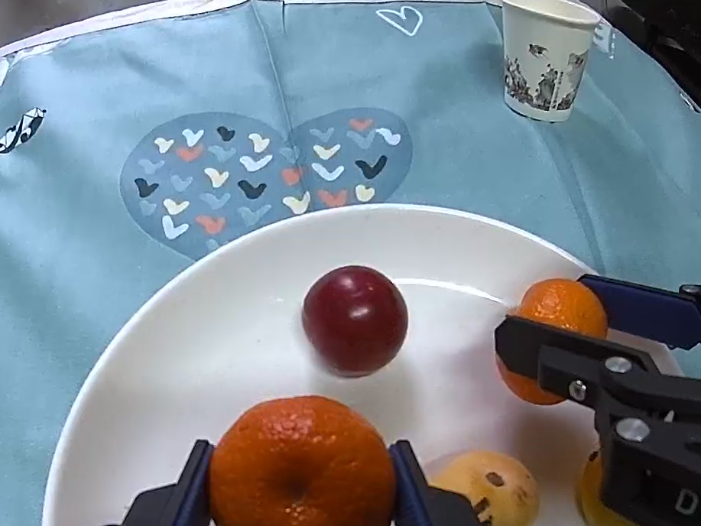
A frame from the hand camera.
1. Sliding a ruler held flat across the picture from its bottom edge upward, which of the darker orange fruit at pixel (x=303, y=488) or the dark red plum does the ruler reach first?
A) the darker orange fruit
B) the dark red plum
A
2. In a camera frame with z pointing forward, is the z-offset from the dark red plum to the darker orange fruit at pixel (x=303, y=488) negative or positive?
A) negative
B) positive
A
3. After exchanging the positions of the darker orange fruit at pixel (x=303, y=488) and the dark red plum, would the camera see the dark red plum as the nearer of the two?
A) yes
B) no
A
